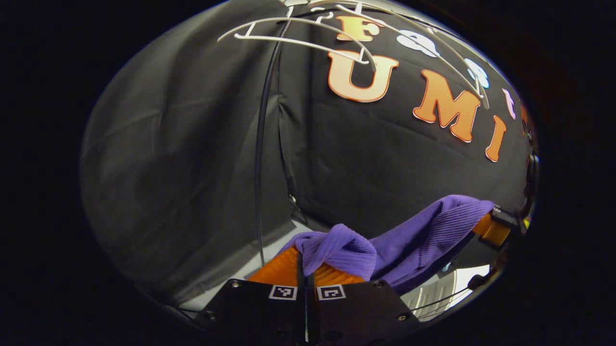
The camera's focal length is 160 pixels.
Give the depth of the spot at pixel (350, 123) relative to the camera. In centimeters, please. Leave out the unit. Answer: 73.6
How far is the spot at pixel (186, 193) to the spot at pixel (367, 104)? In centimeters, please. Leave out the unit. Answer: 93.4
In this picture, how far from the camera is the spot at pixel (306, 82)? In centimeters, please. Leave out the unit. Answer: 68.2
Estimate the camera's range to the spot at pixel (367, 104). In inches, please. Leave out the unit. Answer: 26.2
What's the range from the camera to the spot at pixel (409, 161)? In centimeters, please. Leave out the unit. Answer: 69.8
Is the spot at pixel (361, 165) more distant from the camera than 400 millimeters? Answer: Yes.
